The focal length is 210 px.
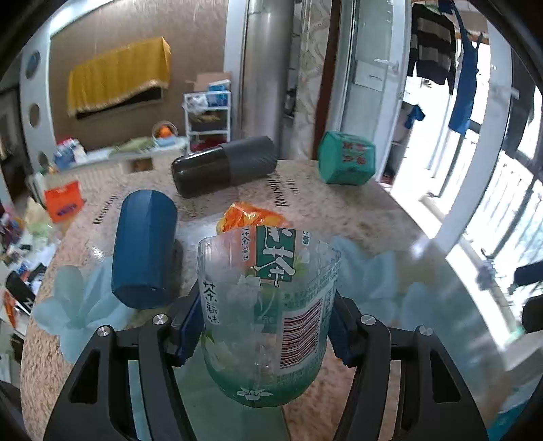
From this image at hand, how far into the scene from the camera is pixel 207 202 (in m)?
0.32

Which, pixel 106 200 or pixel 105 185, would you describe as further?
pixel 105 185

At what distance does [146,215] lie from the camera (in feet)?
0.60

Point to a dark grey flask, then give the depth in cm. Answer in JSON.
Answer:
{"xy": [224, 166], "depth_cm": 30.8}

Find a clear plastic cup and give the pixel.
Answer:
(268, 315)

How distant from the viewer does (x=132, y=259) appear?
0.499 feet

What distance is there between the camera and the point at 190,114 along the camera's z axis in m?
1.25

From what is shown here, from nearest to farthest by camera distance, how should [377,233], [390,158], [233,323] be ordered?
[233,323], [377,233], [390,158]

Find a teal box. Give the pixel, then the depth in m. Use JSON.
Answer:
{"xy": [346, 158], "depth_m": 0.338}

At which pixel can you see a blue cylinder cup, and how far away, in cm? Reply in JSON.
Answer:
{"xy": [144, 248], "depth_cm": 16.4}

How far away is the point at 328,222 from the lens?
29.9 centimetres

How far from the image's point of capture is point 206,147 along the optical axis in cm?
148.9

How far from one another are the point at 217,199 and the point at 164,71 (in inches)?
66.63

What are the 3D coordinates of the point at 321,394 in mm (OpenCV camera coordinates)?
(45, 139, 126)

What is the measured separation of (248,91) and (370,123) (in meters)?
0.91

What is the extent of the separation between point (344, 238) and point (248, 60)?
4.670 feet

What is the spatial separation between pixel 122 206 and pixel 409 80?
2.01 meters

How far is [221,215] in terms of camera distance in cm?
29.6

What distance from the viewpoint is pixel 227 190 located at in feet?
1.14

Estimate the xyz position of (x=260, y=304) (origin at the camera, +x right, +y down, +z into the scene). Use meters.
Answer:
(-0.002, 0.026, 0.065)

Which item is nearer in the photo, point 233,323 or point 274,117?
point 233,323
